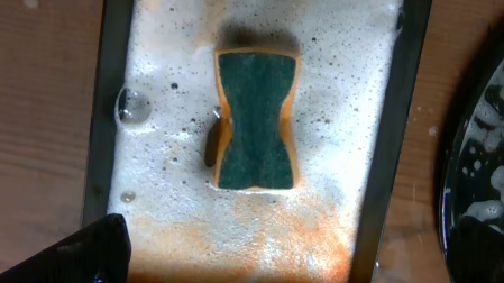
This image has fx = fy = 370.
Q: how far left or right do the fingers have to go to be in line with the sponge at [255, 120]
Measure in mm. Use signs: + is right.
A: -21
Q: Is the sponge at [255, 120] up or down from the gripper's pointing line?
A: down
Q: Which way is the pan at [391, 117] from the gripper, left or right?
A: right
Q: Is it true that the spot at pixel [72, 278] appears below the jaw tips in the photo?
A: yes
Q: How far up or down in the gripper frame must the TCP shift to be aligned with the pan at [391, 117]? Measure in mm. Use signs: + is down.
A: 49
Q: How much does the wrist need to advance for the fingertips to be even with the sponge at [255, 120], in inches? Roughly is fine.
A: 5
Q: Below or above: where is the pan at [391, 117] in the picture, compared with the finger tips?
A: above
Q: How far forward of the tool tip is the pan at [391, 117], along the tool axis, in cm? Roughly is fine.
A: 16
